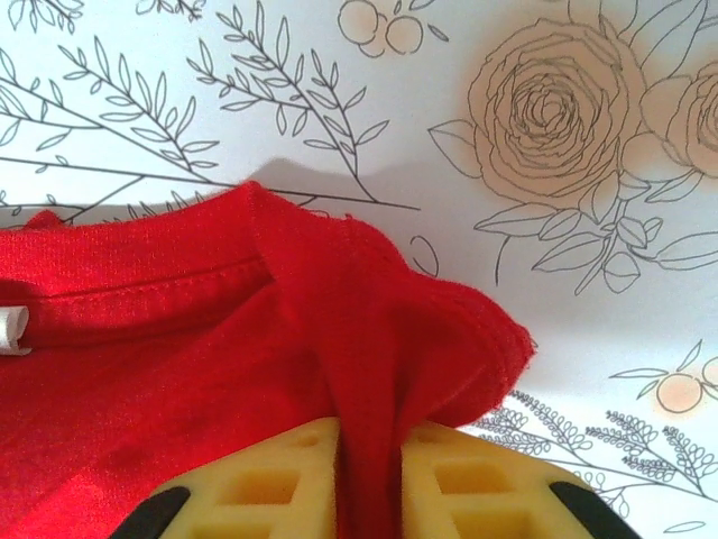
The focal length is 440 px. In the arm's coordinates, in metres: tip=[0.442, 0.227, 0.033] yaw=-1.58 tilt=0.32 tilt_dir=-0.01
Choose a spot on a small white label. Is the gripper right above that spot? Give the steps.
Small white label: pixel (14, 317)
Where the gripper would land: (367, 436)
Gap right in the image ≈ -0.076 m
Gap up in the image ≈ 0.026 m
Image right, in the arm's axes = (cos(yaw), sin(yaw)) = (cos(-1.58), sin(-1.58)) = (-0.009, -1.000)
Image up, in the arm's axes = (-sin(yaw), cos(yaw)) = (1.000, -0.009)
Move = gap right × image right + gap up × image up = -0.076 × (-0.009, -1.000) + 0.026 × (1.000, -0.009) = (0.027, 0.076) m
New position = tip + move = (0.442, 0.227) + (0.027, 0.076) = (0.469, 0.303) m
Length of the move = √(0.027² + 0.076²) = 0.081 m
Lined up (within 0.02 m)? 0.081 ≥ 0.02, so no
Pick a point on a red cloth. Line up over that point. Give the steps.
Red cloth: pixel (222, 322)
Where the gripper would land: (367, 436)
Gap right in the image ≈ -0.031 m
Gap up in the image ≈ 0.024 m
Image right, in the arm's axes = (cos(yaw), sin(yaw)) = (cos(-1.58), sin(-1.58)) = (-0.009, -1.000)
Image up, in the arm's axes = (-sin(yaw), cos(yaw)) = (1.000, -0.009)
Move = gap right × image right + gap up × image up = -0.031 × (-0.009, -1.000) + 0.024 × (1.000, -0.009) = (0.024, 0.031) m
New position = tip + move = (0.442, 0.227) + (0.024, 0.031) = (0.466, 0.258) m
Length of the move = √(0.024² + 0.031²) = 0.039 m
Already lined up (within 0.02 m)? 0.039 ≥ 0.02, so no
